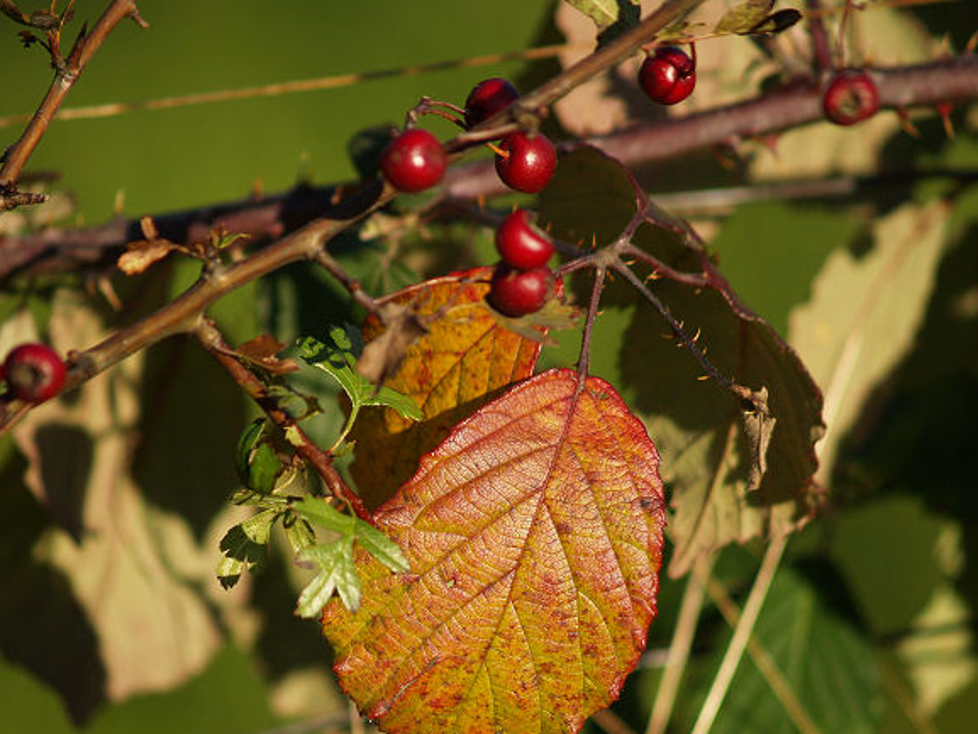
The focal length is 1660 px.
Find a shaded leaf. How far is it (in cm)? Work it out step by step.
Location: (675, 392)
Endpoints: (583, 148), (777, 531)
Size in pixels = √((777 − 583)² + (531 − 148)²) = 429 px
True size ≈ 6.8 cm
Depth = focal length × true size / size in pixels = 1660 × 6.8 / 429 = 26.3 cm
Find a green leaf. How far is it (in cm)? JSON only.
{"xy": [811, 675], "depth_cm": 35.1}
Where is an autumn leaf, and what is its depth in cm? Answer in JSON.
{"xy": [509, 580], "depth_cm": 23.3}
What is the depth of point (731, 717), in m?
0.353
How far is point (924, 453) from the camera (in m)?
0.348
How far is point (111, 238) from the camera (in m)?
0.290
